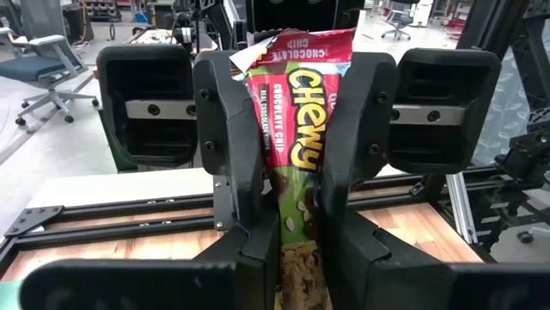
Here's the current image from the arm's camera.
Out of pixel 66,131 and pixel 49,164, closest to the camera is pixel 49,164.
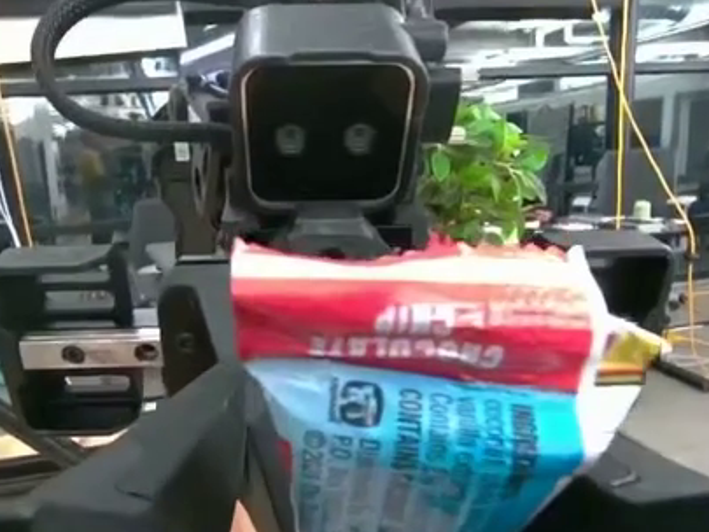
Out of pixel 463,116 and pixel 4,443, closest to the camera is pixel 463,116.
